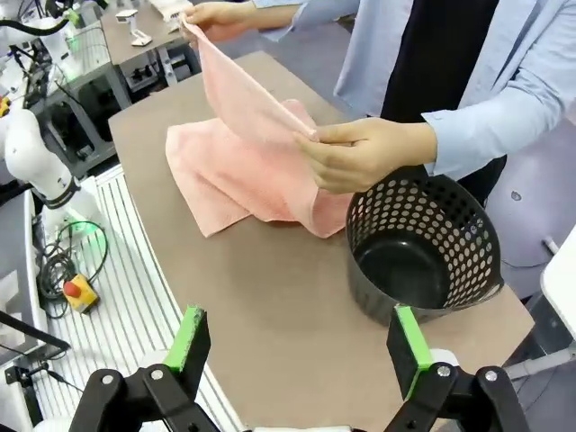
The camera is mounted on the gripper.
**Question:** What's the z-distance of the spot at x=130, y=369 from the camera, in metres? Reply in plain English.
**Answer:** The estimated depth of the spot at x=130, y=369 from the camera is 0.674 metres.

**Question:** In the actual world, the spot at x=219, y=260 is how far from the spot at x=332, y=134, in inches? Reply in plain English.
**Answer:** In the real scene, the spot at x=219, y=260 and the spot at x=332, y=134 are separated by 14.8 inches, point to point.

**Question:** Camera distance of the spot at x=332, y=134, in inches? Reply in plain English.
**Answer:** The range from the camera to the spot at x=332, y=134 is 15.8 inches.

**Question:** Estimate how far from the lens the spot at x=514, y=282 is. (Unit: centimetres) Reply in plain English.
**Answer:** The range from the camera to the spot at x=514, y=282 is 140.8 centimetres.

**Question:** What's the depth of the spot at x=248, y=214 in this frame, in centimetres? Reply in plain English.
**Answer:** From the viewpoint of this photo, the spot at x=248, y=214 is 71.4 centimetres away.

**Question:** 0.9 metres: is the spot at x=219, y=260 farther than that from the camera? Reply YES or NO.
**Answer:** NO

